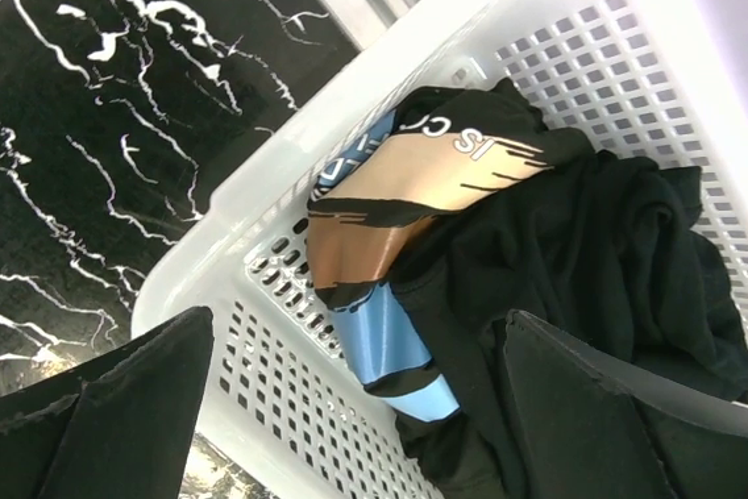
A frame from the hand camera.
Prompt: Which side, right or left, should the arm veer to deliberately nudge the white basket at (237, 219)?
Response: left

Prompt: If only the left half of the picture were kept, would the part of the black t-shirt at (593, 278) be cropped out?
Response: yes

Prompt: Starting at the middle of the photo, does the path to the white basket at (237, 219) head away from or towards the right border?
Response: away from

